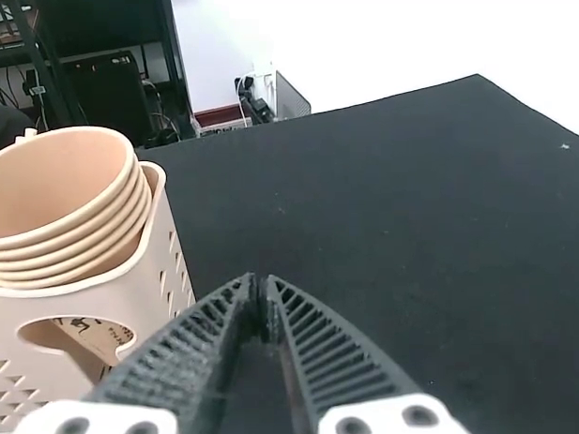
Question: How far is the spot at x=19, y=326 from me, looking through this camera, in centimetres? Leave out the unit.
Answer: 18.8

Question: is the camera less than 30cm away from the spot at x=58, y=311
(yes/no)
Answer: Yes.

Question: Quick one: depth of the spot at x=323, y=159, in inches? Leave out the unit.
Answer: 18.6

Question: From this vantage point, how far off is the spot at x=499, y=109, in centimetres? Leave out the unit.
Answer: 52.5

